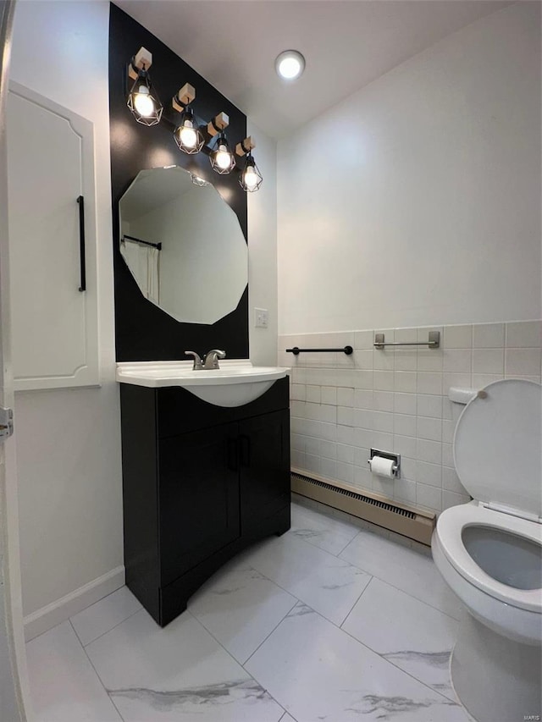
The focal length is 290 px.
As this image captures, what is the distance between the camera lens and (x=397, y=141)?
4.78 ft

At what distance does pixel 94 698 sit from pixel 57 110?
6.16 ft

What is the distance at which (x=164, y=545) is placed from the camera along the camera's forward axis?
1022 millimetres

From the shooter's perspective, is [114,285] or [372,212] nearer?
[114,285]

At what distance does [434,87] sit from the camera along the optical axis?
1.35 m

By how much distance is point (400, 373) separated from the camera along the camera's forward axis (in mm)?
1473

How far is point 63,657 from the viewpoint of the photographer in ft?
3.08

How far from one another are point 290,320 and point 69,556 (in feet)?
5.23

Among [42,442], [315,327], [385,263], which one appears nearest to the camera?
[42,442]

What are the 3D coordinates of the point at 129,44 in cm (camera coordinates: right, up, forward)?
(-61, 137, 125)

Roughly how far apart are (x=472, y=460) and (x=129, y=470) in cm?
135

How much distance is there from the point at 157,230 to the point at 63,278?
19.8 inches

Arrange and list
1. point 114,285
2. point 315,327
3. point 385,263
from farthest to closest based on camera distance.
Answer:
point 315,327 → point 385,263 → point 114,285

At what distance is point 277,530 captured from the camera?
1499mm

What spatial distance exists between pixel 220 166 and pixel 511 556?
6.91 ft

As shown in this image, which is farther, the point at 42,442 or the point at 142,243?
the point at 142,243

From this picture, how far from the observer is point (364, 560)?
4.47ft

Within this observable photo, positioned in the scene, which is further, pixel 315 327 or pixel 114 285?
pixel 315 327

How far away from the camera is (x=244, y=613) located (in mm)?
1090

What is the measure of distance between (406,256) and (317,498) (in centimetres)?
145

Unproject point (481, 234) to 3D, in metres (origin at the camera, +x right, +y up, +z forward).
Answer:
(0.91, 0.54, 1.25)

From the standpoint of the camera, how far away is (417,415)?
56.2 inches

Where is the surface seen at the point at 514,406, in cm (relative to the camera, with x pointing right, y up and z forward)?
(89, -17, 106)
